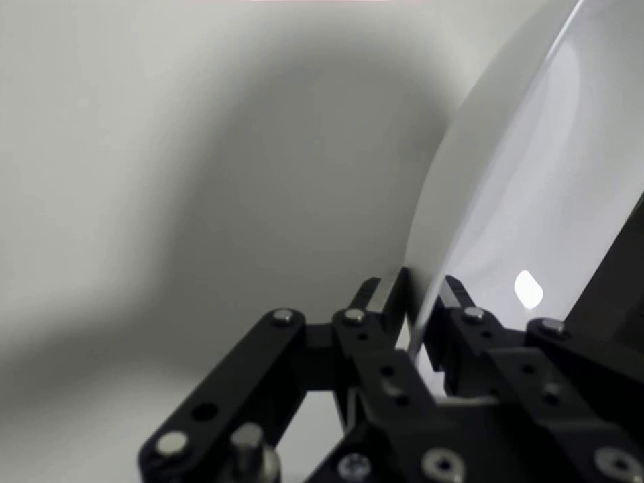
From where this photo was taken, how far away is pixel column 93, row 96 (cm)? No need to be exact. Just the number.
16
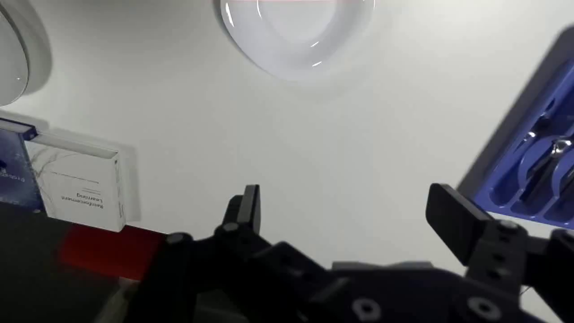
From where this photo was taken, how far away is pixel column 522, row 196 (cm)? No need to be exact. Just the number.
62
